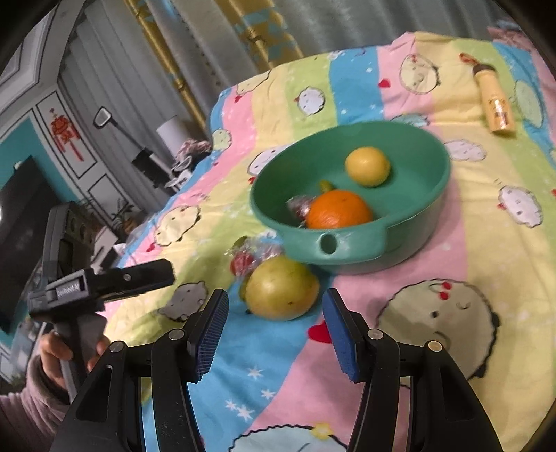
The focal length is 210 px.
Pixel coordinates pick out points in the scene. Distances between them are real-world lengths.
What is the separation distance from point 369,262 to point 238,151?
57.3cm

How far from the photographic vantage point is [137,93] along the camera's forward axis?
1.017 metres

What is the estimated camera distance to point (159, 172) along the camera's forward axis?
1274 mm

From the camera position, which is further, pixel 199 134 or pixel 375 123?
pixel 199 134

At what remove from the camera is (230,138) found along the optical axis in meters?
0.636

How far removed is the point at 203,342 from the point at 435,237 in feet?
0.688

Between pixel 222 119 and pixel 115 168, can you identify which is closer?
pixel 222 119

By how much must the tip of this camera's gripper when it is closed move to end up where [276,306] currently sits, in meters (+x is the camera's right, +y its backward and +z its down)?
(-0.001, -0.032, 0.017)

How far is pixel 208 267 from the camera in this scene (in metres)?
0.295

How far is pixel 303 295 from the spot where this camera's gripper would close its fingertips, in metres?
0.039

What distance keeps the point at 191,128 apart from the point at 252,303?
1346 millimetres

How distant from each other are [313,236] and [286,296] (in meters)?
0.053

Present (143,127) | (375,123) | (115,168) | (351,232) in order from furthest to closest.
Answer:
(115,168) → (143,127) → (375,123) → (351,232)

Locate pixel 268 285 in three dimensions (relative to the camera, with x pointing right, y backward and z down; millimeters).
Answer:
(-6, -164, 37)

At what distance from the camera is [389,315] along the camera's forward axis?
0.144 m

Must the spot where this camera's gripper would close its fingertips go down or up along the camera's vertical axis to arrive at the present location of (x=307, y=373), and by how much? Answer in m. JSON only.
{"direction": "down", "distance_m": 0.069}

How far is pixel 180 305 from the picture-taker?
26.1 cm

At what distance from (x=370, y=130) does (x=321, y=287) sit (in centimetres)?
21.0

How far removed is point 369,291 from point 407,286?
0.113 ft

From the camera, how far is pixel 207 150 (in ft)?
2.761

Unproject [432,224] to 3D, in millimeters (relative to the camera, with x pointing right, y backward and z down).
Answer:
(132, -146, -11)

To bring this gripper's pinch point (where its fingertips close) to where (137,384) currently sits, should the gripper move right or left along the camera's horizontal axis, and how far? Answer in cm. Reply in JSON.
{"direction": "left", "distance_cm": 5.6}

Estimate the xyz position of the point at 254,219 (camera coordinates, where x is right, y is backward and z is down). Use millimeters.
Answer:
(-34, -329, -28)

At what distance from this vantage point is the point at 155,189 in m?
1.718

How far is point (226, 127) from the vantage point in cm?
62.4

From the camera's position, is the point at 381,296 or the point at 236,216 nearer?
the point at 381,296

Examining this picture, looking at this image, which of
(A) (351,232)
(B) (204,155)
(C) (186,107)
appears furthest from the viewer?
(C) (186,107)
